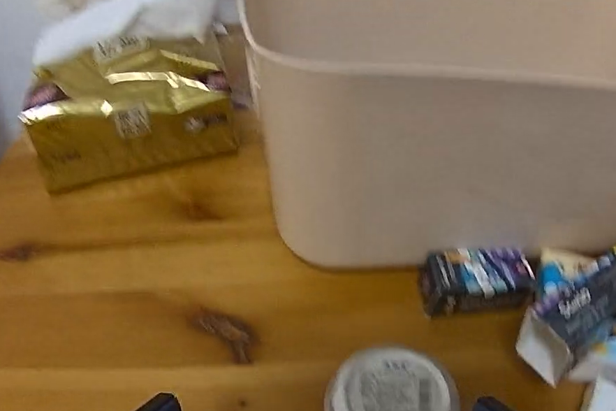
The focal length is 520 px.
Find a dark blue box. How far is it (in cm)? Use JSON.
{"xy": [474, 280], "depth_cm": 23.5}
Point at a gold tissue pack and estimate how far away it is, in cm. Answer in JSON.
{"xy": [132, 123], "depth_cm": 29.4}
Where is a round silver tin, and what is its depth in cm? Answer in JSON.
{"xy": [392, 407], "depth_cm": 19.5}
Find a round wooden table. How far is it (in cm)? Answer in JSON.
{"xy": [118, 298], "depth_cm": 25.6}
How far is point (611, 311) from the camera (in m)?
0.19
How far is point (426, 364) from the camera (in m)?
0.21
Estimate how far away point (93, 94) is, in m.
0.28
